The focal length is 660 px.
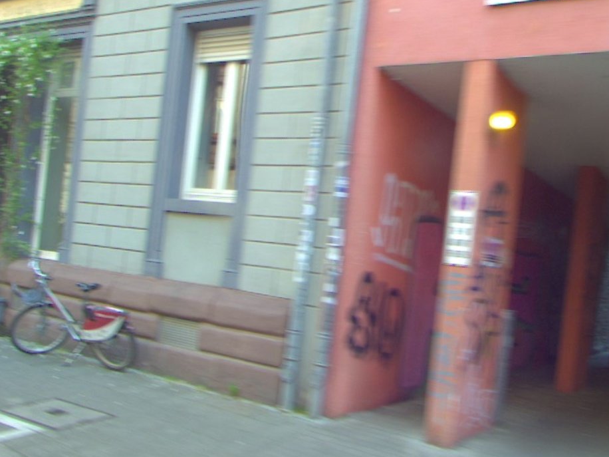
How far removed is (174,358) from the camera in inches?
273

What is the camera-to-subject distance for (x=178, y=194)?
24.9 ft

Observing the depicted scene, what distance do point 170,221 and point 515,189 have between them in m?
3.70

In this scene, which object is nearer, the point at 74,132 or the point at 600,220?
the point at 600,220

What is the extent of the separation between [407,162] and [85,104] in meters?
4.16

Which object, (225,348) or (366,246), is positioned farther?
(225,348)

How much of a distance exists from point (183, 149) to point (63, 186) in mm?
2820

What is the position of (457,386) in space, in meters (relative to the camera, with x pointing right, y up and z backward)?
(1.26, -1.25, -5.23)

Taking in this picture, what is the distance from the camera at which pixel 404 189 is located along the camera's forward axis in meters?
6.54

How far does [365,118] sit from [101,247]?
12.3ft

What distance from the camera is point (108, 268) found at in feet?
25.9

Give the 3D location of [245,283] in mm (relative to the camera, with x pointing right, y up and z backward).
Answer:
(-579, -534, -6635)

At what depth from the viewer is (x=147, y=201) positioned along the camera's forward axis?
25.2ft

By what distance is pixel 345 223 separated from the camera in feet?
19.7

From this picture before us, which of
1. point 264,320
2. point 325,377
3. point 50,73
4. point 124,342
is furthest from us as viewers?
point 50,73

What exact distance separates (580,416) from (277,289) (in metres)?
3.83

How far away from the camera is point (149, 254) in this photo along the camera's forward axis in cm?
750

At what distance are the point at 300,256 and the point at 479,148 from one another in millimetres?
1872

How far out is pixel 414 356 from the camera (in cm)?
693

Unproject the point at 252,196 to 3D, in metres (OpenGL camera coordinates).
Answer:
(-0.51, 0.30, -6.72)

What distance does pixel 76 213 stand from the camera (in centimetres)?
831

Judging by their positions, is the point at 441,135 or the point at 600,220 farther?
the point at 600,220

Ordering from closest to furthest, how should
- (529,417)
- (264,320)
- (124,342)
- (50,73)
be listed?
1. (264,320)
2. (529,417)
3. (124,342)
4. (50,73)
